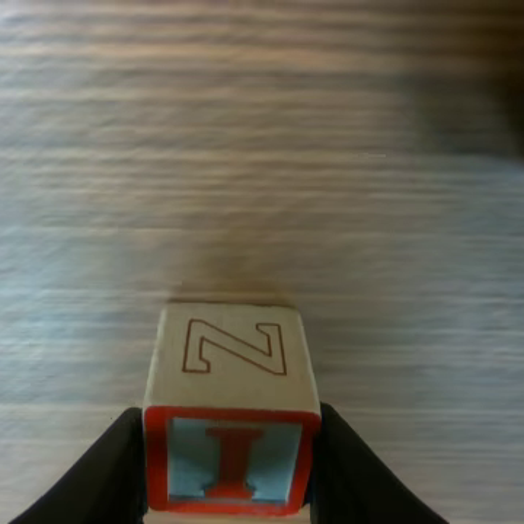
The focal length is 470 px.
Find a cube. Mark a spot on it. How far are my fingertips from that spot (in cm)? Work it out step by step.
Where the fingertips would meet: pixel (225, 430), depth ≈ 9.5 cm
Cube: pixel (233, 421), depth ≈ 8.1 cm
Ahead = object depth - fingertip depth = 8.1 - 9.5 = -1.4 cm
Right of the fingertips ≈ 0.1 cm
Down from the fingertips ≈ -0.7 cm
Straight-line distance = sqrt(ahead^2 + right^2 + down^2) = sqrt((-1.4)^2 + 0.1^2 + (-0.7)^2) = 1.6 cm
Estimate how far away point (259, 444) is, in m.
0.082
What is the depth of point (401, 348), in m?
0.107
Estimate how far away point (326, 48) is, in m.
0.077
